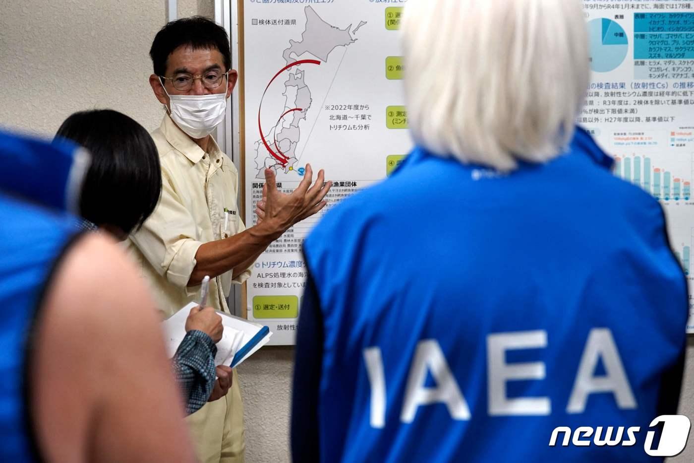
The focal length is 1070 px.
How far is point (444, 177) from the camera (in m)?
1.34
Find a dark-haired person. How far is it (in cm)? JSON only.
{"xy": [124, 213], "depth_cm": 162.2}
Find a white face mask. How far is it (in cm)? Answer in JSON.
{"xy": [197, 112], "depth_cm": 229.4}
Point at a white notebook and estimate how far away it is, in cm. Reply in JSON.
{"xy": [231, 337], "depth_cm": 184.9}
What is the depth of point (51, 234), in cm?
105.6
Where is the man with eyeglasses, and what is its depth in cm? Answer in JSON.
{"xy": [206, 204], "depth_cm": 227.7}
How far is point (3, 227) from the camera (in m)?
1.06
